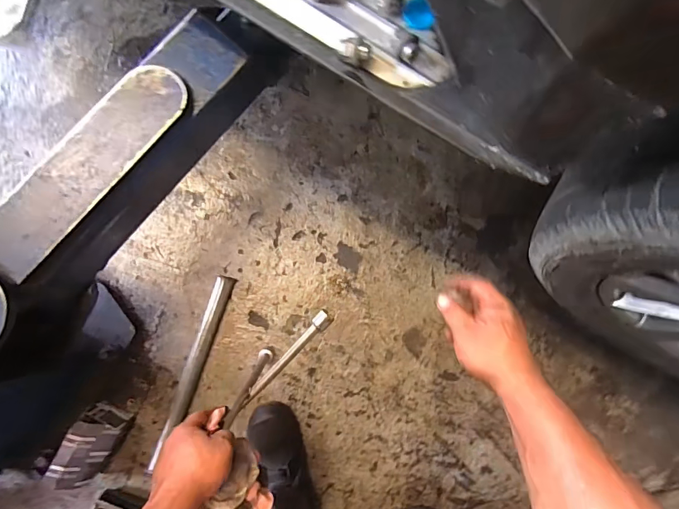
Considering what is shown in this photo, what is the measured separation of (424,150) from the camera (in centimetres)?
97.5

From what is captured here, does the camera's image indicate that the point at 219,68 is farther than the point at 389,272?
No

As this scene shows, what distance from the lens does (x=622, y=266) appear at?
1.779 feet

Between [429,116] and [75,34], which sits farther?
[75,34]

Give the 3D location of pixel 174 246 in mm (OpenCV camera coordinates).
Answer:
(-347, -15, 888)

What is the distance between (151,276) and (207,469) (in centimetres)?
53.7

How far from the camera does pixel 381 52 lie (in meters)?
0.446

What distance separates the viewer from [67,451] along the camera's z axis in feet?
2.394

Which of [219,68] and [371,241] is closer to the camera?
[219,68]

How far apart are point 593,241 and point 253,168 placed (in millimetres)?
672

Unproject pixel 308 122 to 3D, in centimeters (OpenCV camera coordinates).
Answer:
(-6.8, -29.6, 95.2)

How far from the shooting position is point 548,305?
959 millimetres

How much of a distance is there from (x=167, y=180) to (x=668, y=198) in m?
0.595

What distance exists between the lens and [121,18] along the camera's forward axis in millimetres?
907

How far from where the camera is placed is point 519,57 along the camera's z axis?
35.9cm

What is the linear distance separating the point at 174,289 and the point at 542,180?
0.729 meters

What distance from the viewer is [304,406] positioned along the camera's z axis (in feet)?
2.921

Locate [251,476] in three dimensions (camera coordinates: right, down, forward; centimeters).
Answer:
(-11.2, 28.6, 52.2)

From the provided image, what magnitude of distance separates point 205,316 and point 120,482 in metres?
0.374

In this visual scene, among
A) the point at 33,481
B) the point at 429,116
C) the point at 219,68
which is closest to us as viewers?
the point at 429,116

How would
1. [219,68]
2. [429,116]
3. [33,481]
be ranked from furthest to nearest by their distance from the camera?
[33,481]
[219,68]
[429,116]

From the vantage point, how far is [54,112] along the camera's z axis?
0.890 m

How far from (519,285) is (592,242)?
18.01 inches
